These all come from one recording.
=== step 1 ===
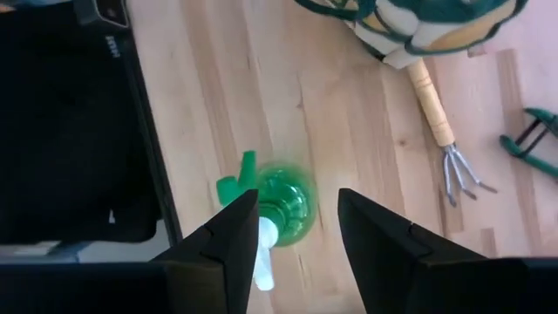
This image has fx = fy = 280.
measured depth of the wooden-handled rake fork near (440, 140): 30.2 centimeters
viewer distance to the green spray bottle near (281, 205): 24.9 centimeters
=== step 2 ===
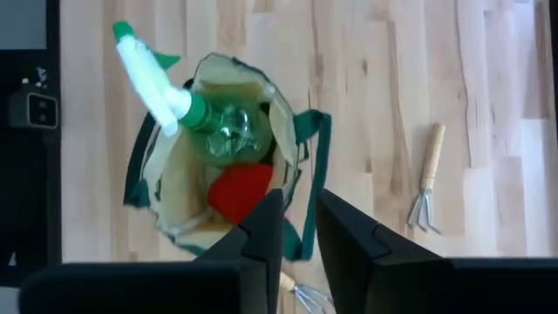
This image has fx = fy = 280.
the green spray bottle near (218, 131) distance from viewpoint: 28.3 centimeters
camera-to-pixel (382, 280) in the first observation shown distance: 7.3 centimeters
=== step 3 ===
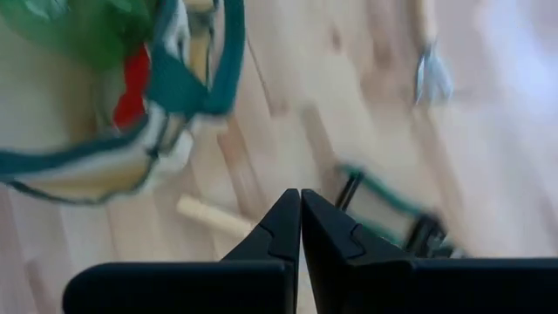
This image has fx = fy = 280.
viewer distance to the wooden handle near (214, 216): 26.7 centimeters
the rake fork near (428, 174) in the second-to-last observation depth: 39.7 centimeters
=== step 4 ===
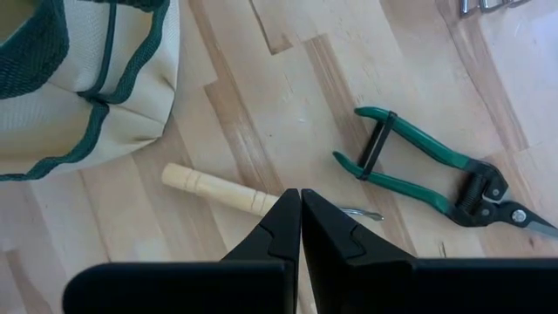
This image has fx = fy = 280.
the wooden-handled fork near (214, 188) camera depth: 20.8 centimeters
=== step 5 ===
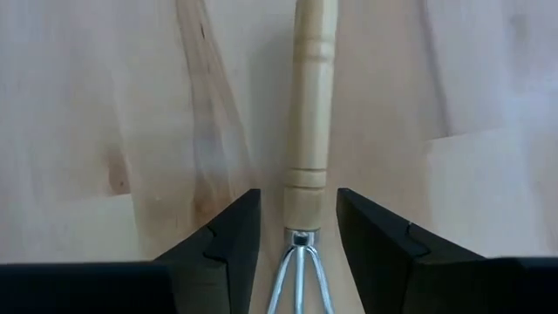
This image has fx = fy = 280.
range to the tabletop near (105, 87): 12.7 centimeters
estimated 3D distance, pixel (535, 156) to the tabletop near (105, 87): 19.7 centimeters
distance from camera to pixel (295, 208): 11.2 centimeters
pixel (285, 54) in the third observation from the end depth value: 27.9 centimeters
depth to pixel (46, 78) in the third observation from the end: 28.2 centimeters
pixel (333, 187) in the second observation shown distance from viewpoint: 40.9 centimeters
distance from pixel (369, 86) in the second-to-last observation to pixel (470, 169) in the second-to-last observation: 9.2 centimeters
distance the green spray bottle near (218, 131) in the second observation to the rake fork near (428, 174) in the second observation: 29.8 centimeters
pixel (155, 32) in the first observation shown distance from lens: 33.8 centimeters
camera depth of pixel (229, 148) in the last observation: 12.7 centimeters
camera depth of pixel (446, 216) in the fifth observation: 12.8 centimeters
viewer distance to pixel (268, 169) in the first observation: 33.5 centimeters
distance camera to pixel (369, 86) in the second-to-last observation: 20.9 centimeters
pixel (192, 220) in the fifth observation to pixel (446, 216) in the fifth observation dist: 11.5 centimeters
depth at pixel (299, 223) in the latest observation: 11.3 centimeters
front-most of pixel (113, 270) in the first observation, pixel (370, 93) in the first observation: Pixel (113, 270) in the first observation
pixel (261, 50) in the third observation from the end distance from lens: 28.0 centimeters
